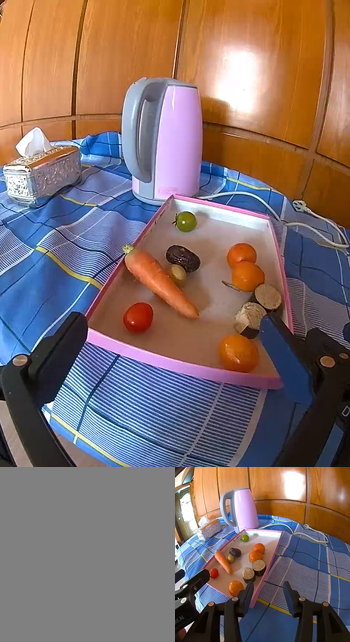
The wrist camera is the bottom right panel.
Relative to the camera, is the carrot seen at (222, 561) nearer than the surface at (306, 605)? Reply YES or NO.
Answer:
NO
Nearer to camera: the silver tissue box seen at (208, 529), or the small olive-green fruit seen at (231, 558)? Reply in plain English.
Answer:
The nearer to the camera, of the silver tissue box seen at (208, 529) and the small olive-green fruit seen at (231, 558), is the small olive-green fruit.
Where along the depth axis is the pink-rimmed white tray seen at (278, 542), counting from the camera? Give it in inches. Reply in plain English.
Answer:
The camera is separated from the pink-rimmed white tray seen at (278, 542) by 10.3 inches.
